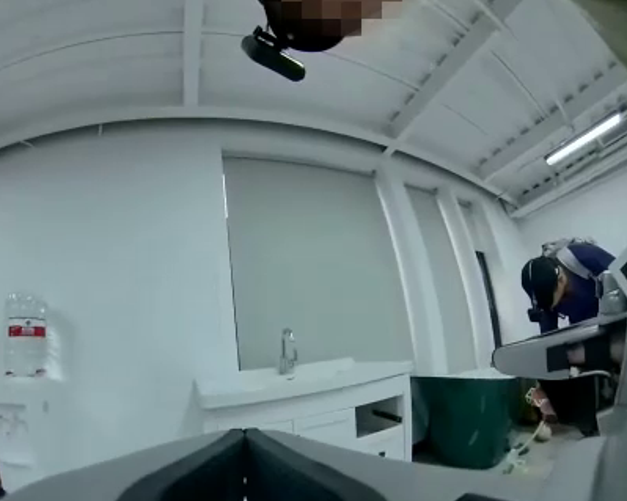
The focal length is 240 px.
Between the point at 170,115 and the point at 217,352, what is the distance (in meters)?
1.777

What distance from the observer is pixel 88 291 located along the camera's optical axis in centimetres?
93.2

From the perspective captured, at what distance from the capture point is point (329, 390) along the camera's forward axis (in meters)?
0.834

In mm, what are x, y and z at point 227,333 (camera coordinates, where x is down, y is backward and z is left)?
(462, -1217, 475)

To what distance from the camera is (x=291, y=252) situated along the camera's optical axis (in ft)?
5.769

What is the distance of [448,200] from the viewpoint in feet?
10.062

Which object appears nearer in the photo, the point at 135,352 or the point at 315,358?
the point at 135,352

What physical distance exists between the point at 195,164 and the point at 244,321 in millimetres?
1198

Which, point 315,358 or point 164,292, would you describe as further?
point 315,358

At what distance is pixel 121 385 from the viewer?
0.815 metres

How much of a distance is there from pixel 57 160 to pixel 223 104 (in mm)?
1347

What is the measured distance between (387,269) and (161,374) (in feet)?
6.362

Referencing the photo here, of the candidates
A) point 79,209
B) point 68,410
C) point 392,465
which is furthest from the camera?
point 79,209

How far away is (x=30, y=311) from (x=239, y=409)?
1158mm

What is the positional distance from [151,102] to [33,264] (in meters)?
1.445

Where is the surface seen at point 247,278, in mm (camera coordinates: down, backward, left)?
(176, -1509, 423)

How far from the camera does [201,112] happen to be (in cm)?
166.4

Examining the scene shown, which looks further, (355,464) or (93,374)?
(93,374)

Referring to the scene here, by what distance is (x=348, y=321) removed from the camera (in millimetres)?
1740

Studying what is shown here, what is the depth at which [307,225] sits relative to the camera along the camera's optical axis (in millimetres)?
1938

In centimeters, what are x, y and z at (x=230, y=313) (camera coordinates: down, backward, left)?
(35.4, -127.9, 47.2)

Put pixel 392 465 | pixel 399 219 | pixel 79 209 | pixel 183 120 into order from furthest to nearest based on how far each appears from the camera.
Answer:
pixel 399 219 > pixel 183 120 > pixel 79 209 > pixel 392 465

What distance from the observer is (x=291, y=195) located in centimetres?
200.6
